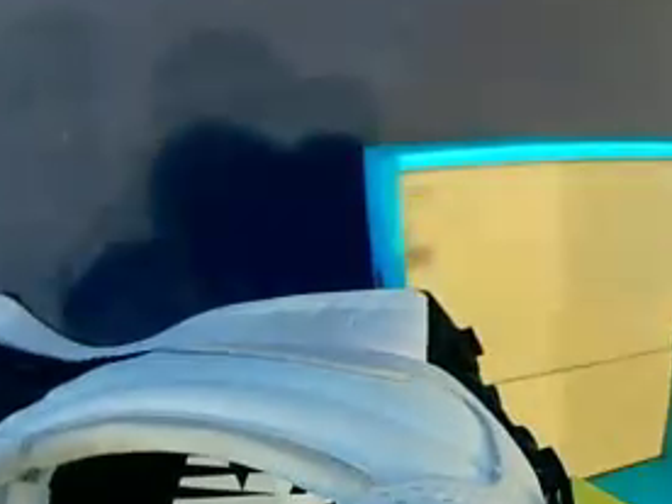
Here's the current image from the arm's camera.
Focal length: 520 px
Based on this photo, what's the distance between pixel 366,276 and pixel 495,483? Use centimeters. No need to be exact.

34

I'd like to know how much farther pixel 366,276 is than pixel 495,483 from where the camera is. Use centimeters. No need to be exact.

34

If I'm looking through this camera, how far away is pixel 646,144? Use centimeters. No need to be exact.

25

Quick one: depth of pixel 339,305? Use centimeters. No need to be exact.

14

